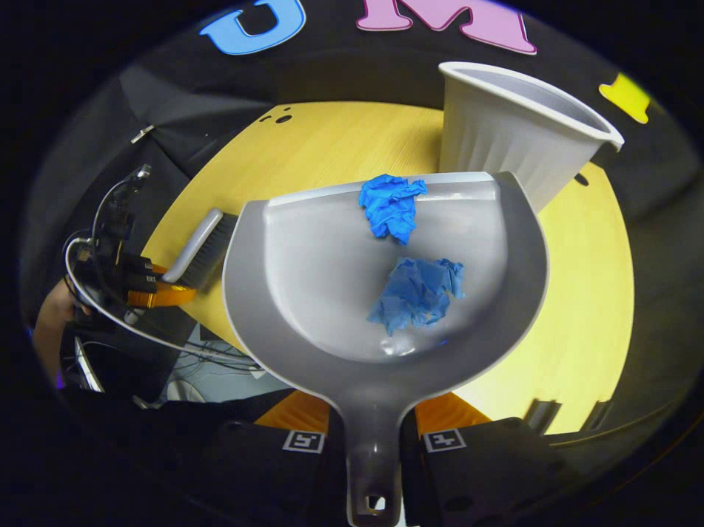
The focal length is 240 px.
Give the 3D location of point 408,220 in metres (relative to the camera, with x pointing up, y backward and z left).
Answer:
(0.031, -0.143, -0.035)

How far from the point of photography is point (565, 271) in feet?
0.51

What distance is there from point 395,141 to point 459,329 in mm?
269

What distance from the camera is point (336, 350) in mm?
133

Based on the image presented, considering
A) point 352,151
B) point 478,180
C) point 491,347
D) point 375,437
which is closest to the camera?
point 375,437

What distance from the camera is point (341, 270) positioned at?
152mm

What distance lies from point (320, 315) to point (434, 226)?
0.10m

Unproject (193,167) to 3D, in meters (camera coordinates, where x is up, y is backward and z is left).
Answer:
(0.236, -0.384, 0.345)

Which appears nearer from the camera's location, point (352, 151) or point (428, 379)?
point (428, 379)

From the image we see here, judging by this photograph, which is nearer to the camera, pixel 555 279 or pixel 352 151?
pixel 555 279

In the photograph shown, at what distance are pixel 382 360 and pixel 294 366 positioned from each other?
4.9 centimetres

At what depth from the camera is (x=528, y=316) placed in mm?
88

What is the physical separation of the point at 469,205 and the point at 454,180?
0.02 m

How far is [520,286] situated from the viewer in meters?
0.10

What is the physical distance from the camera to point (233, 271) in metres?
0.14

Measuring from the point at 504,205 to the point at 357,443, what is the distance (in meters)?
0.17

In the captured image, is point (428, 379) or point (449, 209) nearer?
point (428, 379)

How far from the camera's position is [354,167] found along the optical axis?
257 mm

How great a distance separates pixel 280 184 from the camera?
0.889ft

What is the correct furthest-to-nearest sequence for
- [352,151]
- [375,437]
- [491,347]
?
[352,151]
[491,347]
[375,437]

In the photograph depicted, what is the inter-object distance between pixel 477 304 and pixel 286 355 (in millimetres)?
113

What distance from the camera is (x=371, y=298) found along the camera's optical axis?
14.1cm

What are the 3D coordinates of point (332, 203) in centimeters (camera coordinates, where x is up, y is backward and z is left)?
(4.9, -16.5, 1.4)
